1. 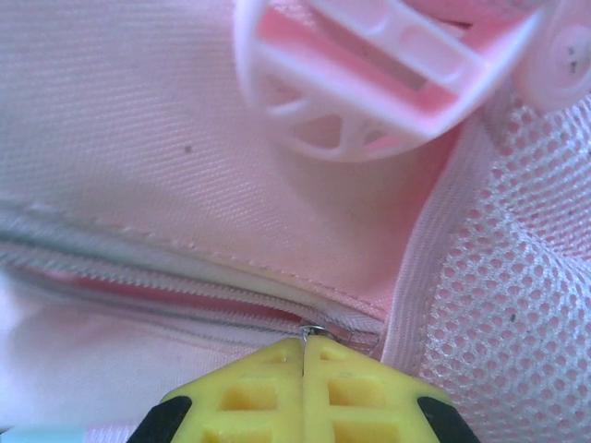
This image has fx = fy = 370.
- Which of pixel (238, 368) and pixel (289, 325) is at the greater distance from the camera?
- Pixel (289, 325).
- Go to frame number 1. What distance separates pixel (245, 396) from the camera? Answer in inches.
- 2.8 inches.
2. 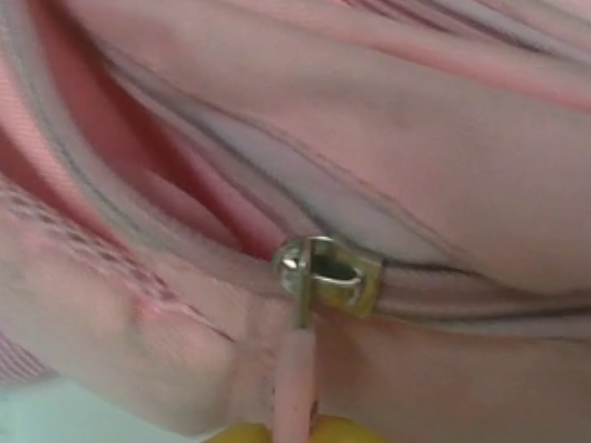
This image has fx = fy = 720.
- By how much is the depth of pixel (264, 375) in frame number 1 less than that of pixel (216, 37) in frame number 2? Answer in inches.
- 1.6 inches.
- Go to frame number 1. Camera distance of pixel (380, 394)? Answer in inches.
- 2.7 inches.
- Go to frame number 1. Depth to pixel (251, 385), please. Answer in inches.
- 2.8 inches.
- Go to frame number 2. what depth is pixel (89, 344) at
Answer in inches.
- 4.2 inches.
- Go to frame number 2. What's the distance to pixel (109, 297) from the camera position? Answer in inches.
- 4.1 inches.
